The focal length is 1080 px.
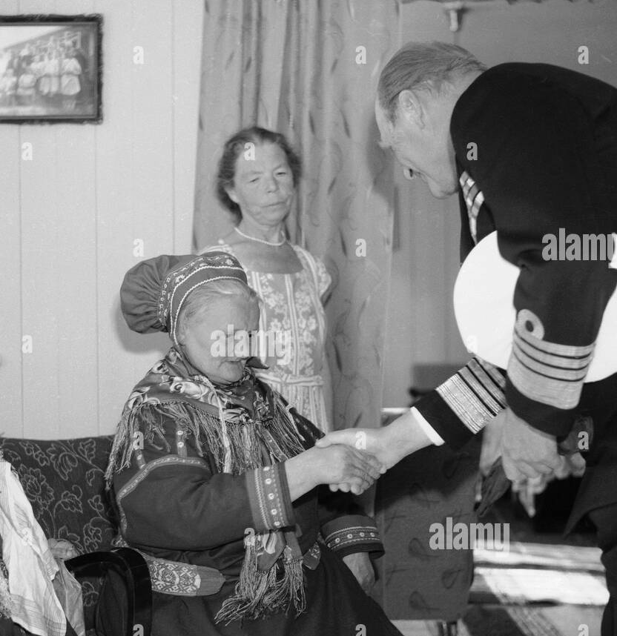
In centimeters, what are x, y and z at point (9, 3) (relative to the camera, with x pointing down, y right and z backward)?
(-115, -109, -393)

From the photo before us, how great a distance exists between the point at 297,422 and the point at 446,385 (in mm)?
629

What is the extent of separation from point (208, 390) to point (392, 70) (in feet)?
2.70

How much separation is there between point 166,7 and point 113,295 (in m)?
1.07

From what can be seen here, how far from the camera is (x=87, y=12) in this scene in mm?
3956

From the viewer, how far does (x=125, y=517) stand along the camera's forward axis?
2126 millimetres

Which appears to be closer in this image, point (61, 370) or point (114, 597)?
point (114, 597)

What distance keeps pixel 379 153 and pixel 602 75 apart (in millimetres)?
4403

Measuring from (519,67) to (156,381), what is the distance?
106cm

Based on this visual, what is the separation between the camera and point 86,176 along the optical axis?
397cm

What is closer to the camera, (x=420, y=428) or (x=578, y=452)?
(x=578, y=452)

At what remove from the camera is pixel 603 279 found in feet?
4.77

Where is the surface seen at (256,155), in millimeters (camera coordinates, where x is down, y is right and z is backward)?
(-509, -163, -3402)

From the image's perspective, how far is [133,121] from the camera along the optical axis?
13.1 feet

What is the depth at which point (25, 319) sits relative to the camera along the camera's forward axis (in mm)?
3946

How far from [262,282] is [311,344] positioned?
0.83 ft

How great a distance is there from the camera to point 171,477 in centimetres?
208

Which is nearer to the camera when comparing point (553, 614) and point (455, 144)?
point (455, 144)

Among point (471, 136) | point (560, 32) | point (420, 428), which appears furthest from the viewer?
point (560, 32)

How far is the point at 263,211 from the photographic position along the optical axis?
3416 mm

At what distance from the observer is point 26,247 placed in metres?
3.96

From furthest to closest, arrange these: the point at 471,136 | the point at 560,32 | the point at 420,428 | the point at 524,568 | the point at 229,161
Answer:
the point at 560,32 > the point at 524,568 > the point at 229,161 > the point at 420,428 > the point at 471,136

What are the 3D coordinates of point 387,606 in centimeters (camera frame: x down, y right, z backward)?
(95, 26, -353)
